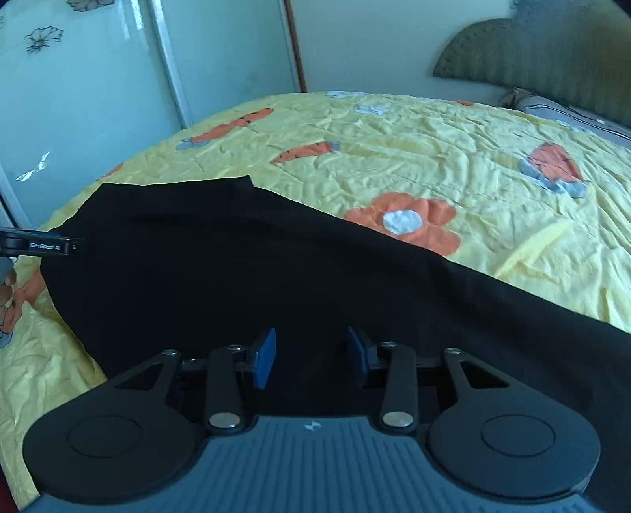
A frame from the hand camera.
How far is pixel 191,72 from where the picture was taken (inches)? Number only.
35.9
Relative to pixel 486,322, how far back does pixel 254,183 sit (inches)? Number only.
7.5
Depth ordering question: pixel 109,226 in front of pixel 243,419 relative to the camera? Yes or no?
No.
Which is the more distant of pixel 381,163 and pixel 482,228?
pixel 381,163
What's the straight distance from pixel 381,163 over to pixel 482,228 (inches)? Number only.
6.1
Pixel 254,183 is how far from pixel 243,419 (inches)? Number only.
12.3
